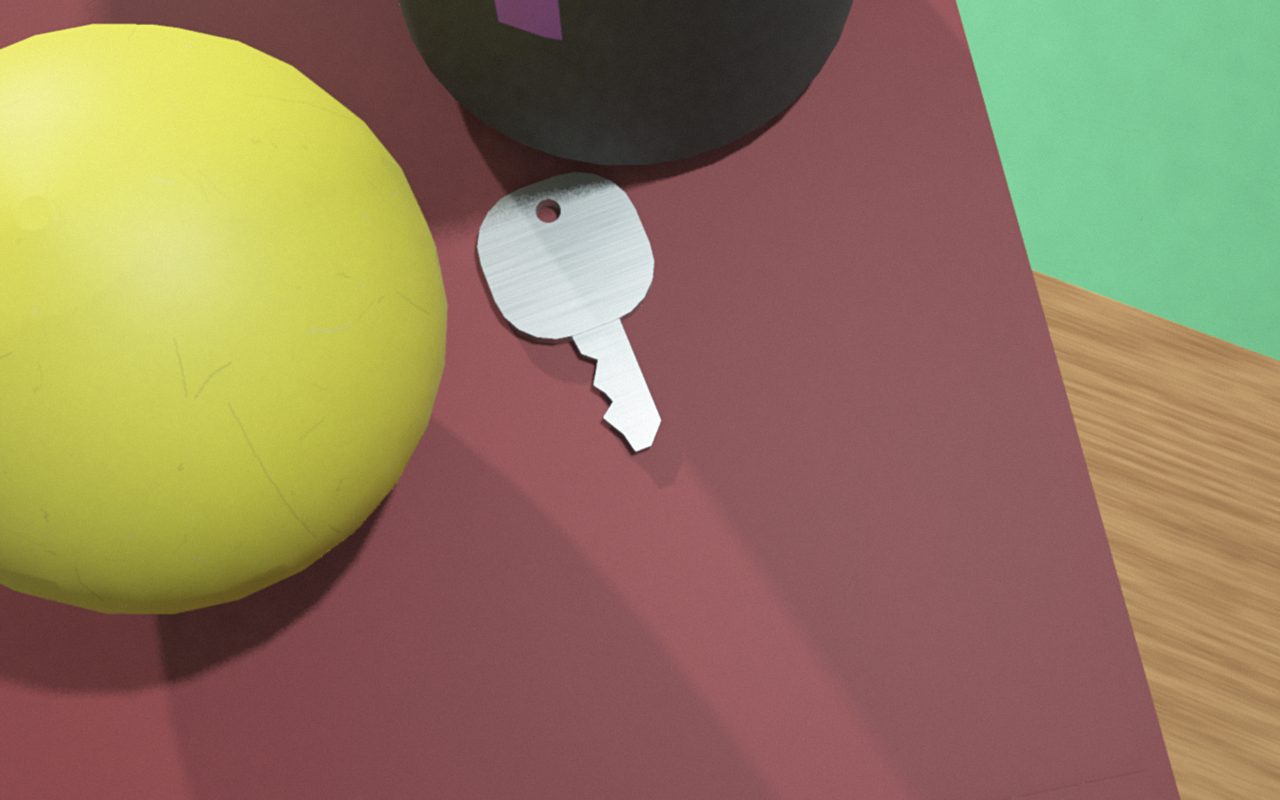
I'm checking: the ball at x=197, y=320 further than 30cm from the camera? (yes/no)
no
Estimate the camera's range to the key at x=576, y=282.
21.3cm
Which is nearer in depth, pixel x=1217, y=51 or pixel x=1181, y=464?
pixel x=1181, y=464
